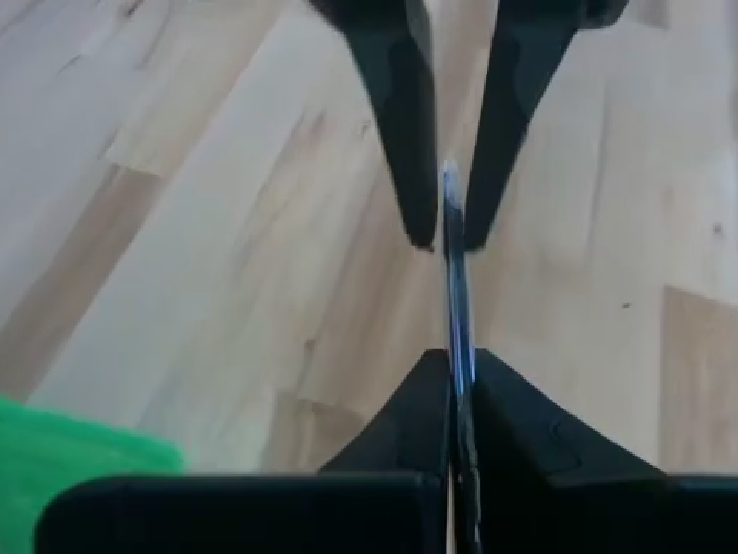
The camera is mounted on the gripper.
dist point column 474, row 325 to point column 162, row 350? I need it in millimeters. 141
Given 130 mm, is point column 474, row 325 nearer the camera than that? No
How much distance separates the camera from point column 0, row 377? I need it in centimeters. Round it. 21
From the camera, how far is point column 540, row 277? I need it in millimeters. 252
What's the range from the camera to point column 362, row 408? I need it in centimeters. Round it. 22
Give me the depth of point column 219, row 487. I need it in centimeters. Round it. 3
